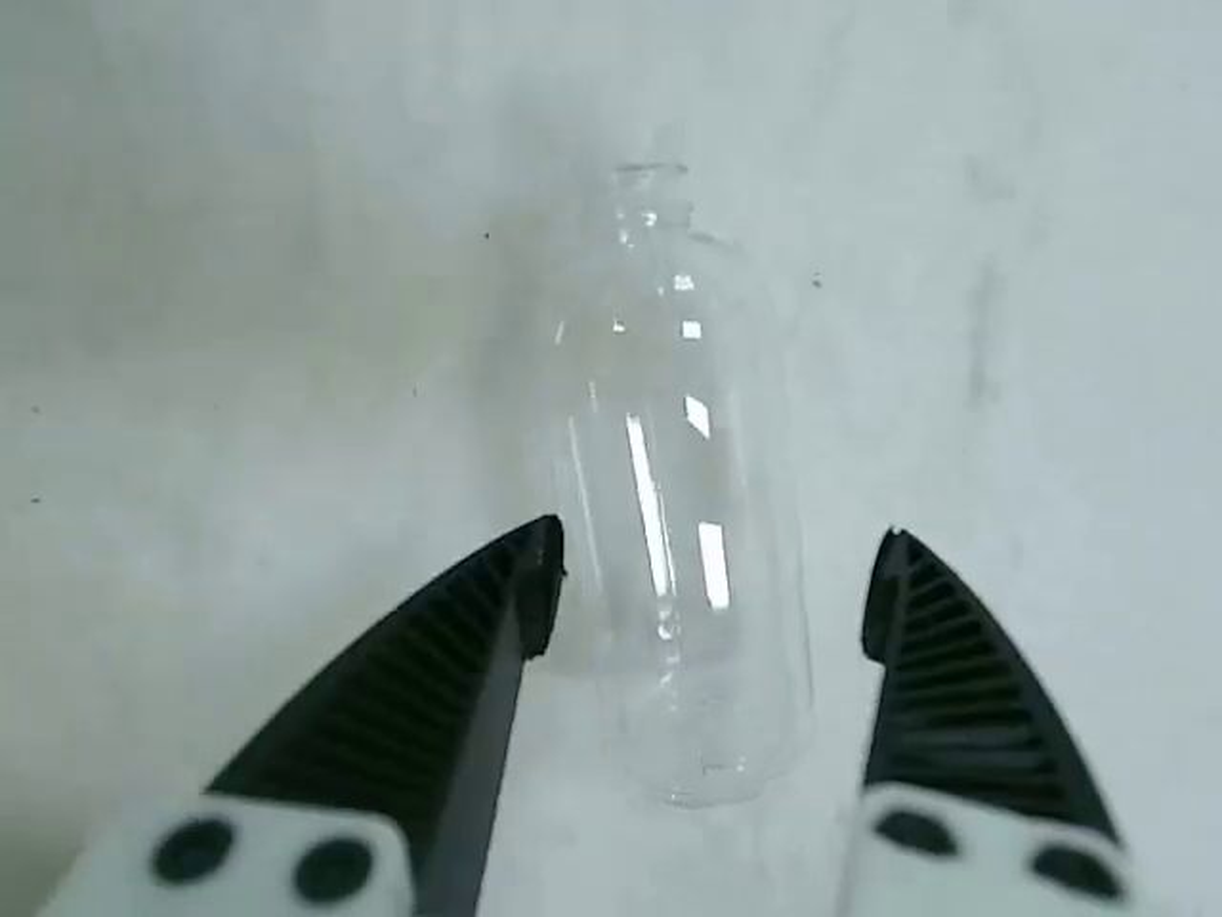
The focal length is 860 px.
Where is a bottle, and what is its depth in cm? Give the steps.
Pixel: (663, 381)
Edge pixels: (646, 167), (707, 804)
Apparent size = √((707 - 646)² + (804 - 167)²) = 640 px
Actual size ≈ 13.9 cm
Distance = focal length × actual size / apparent size = 860 × 13.9 / 640 = 18.7 cm
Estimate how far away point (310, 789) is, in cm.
8.3
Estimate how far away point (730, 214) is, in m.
0.168
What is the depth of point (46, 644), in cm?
17.3
